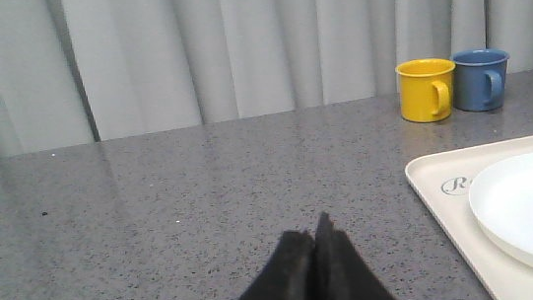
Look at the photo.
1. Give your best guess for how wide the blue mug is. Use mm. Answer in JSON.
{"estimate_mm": 63}
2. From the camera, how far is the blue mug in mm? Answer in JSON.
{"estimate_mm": 627}
